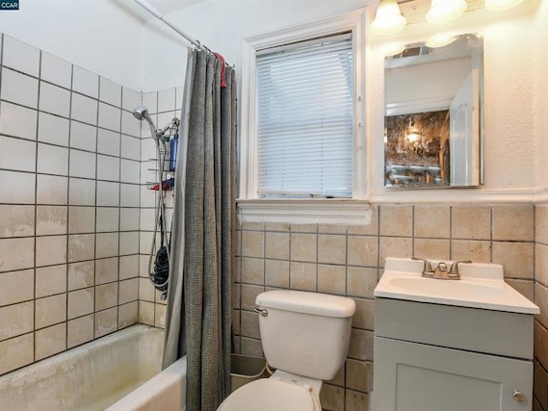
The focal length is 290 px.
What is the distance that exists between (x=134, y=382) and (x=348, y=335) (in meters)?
1.42

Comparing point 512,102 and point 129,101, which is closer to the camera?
point 512,102

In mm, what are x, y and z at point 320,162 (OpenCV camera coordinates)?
(252, -233, 1536)

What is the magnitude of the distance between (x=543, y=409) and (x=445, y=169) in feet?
3.22

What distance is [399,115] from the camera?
4.42 ft

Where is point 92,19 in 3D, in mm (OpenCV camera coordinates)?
(-1069, -1103, 1759)

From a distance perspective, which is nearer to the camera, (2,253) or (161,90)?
(2,253)

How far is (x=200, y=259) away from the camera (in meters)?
1.37

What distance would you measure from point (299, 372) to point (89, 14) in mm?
2268

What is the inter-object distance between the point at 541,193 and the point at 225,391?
166cm

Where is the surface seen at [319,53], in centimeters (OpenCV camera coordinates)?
(25, -83, 155)

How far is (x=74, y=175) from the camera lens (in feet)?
5.41

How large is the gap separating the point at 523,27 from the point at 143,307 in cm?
255

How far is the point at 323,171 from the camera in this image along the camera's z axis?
153cm

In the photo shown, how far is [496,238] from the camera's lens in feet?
3.88

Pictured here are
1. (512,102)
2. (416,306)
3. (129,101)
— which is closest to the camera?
(416,306)

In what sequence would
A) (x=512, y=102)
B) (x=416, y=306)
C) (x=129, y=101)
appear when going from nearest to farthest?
(x=416, y=306), (x=512, y=102), (x=129, y=101)

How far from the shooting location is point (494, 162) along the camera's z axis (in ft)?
3.94

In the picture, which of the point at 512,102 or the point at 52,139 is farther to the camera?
the point at 52,139

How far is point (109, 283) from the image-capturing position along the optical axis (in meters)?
1.83

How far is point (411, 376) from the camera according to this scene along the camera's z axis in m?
0.95

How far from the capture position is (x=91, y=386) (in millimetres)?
1603

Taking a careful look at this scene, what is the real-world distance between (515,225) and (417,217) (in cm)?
38
